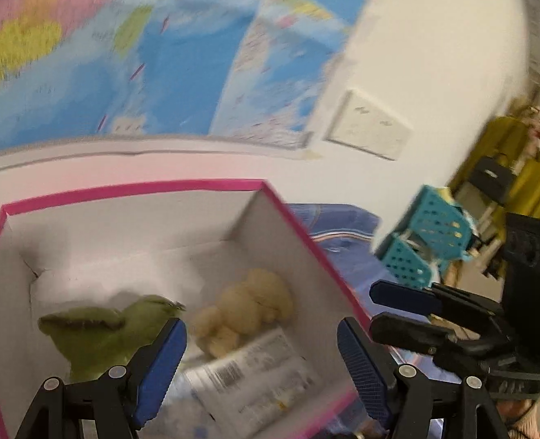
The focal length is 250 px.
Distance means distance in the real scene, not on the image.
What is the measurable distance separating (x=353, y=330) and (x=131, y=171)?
9.74 inches

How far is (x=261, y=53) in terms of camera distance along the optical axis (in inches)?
8.67

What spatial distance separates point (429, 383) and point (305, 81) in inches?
12.07

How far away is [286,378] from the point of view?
0.720ft

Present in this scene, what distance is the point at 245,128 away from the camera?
278mm

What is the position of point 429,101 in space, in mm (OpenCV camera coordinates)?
(342, -268, 427)

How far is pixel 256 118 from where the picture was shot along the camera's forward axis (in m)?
0.276

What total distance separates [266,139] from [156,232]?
17.2cm

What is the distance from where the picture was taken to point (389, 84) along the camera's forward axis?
1.111 ft

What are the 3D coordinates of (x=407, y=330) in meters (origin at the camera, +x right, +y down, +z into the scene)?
(0.078, 0.059, 0.116)

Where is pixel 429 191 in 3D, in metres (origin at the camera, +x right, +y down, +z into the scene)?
(0.535, -0.113, 0.727)

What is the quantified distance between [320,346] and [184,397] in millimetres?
151

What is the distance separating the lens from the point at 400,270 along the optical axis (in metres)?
0.825

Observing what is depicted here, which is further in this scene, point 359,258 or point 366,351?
point 359,258

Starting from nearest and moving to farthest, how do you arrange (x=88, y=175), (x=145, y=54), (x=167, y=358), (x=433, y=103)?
1. (x=167, y=358)
2. (x=145, y=54)
3. (x=88, y=175)
4. (x=433, y=103)

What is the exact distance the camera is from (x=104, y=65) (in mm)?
147

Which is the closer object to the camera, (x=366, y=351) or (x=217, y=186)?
(x=366, y=351)

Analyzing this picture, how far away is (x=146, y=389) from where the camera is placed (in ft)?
0.193

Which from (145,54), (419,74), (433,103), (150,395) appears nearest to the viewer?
(150,395)

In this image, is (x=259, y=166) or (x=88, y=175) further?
(x=259, y=166)

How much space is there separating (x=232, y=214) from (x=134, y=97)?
185 mm

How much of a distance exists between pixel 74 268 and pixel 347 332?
28.1 cm

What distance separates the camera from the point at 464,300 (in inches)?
5.82
